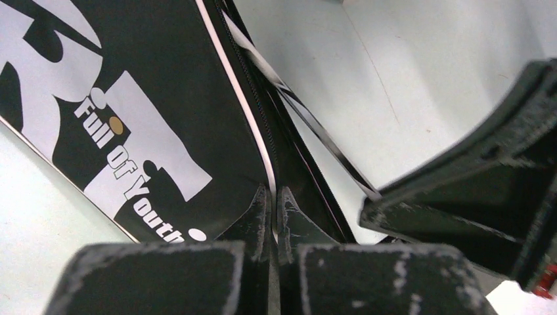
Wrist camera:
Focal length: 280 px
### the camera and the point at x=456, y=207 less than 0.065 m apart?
No

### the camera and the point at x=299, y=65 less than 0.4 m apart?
Yes

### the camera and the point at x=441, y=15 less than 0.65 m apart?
Yes

